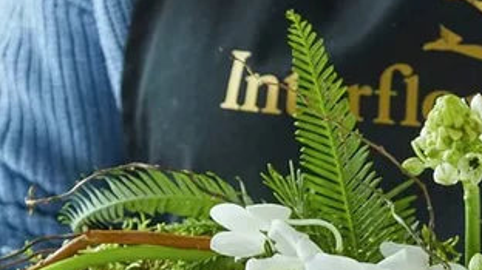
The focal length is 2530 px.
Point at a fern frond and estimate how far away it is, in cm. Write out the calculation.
Location: (339, 153)
Endpoints: (289, 14), (373, 258)
Size in pixels = √((373 − 289)² + (258 − 14)²) = 258 px
Real size ≈ 10.2 cm
Distance from the camera = focal length × real size ÷ size in pixels = 2530 × 10.2 ÷ 258 = 100.0 cm
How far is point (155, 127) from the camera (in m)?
1.437
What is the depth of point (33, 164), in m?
1.443
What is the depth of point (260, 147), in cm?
140.8
